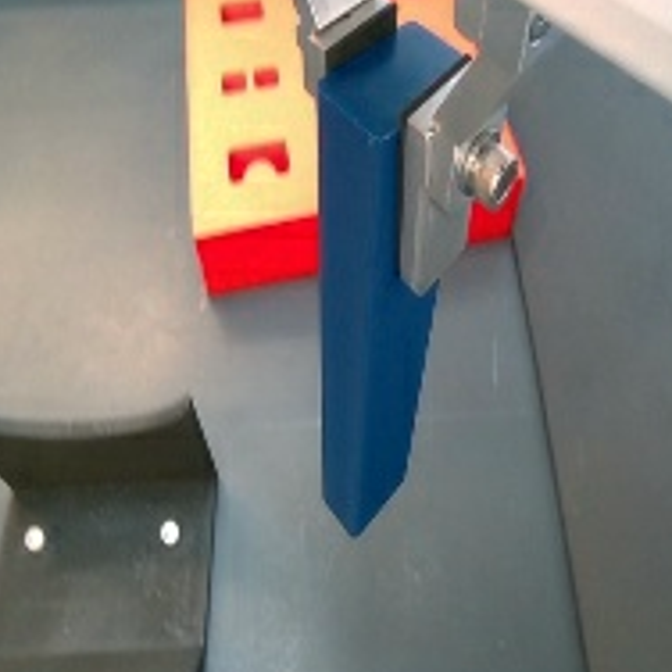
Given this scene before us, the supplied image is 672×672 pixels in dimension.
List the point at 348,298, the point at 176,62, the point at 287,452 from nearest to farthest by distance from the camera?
the point at 348,298
the point at 287,452
the point at 176,62

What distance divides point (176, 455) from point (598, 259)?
274mm

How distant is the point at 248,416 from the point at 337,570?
0.095m

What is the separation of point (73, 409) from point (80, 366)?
0.024m

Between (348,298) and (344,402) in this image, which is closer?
(348,298)

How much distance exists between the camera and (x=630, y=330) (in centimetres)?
31.9

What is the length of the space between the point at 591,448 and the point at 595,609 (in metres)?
0.067

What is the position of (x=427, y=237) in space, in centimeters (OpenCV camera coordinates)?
(2.2, -1.8, 13.4)

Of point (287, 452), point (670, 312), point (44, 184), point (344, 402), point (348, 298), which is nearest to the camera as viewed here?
point (348, 298)

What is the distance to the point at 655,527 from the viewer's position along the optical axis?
0.281m

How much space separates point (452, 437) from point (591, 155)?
0.582 feet

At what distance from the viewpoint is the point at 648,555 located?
0.918 feet

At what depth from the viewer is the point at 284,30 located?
45.2 centimetres

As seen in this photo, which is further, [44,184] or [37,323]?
[44,184]

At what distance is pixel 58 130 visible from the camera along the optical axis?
0.478 meters

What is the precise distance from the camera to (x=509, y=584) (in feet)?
1.038

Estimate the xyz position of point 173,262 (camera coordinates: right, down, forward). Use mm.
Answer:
(-120, -41, 417)

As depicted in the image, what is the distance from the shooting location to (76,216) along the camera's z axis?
1.439ft

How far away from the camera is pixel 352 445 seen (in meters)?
0.195

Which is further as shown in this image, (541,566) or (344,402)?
(541,566)

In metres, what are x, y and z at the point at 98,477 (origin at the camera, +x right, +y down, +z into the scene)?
(-0.137, 0.061, 0.330)

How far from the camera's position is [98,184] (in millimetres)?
452

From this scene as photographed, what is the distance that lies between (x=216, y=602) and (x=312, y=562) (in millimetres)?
56
